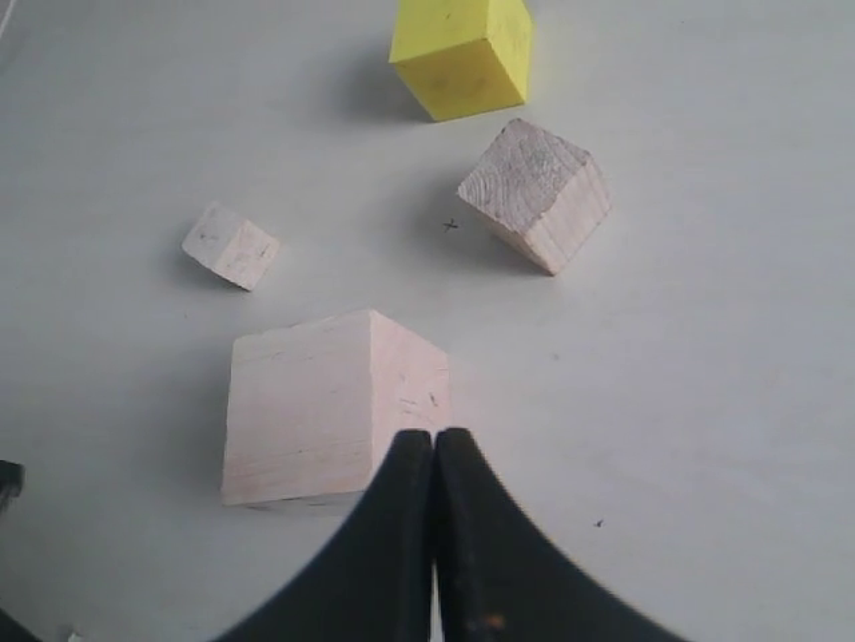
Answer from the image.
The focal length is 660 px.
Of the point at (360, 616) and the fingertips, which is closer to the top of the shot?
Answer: The fingertips.
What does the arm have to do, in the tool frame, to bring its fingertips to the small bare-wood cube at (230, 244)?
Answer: 12.1 cm left, then 4.2 cm down, then 30.3 cm forward.
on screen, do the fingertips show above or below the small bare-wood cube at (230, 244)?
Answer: Below.
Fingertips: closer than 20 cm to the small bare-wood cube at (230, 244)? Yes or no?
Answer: No.
